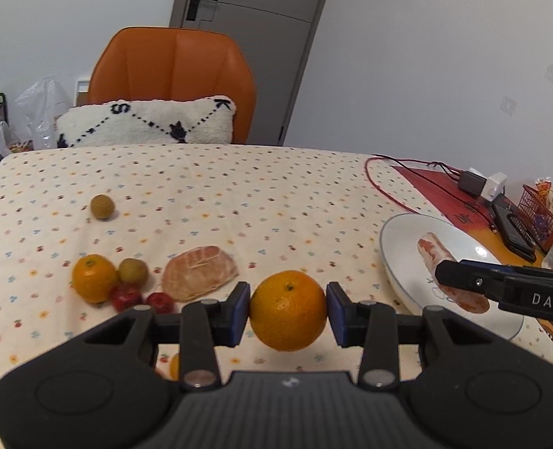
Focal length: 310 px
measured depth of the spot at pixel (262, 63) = 1.693 m
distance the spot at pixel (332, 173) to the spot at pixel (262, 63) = 1.505 m
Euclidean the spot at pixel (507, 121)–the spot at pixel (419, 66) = 0.457 m
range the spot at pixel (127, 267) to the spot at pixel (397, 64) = 1.317 m
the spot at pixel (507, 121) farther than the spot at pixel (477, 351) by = 0.663 m
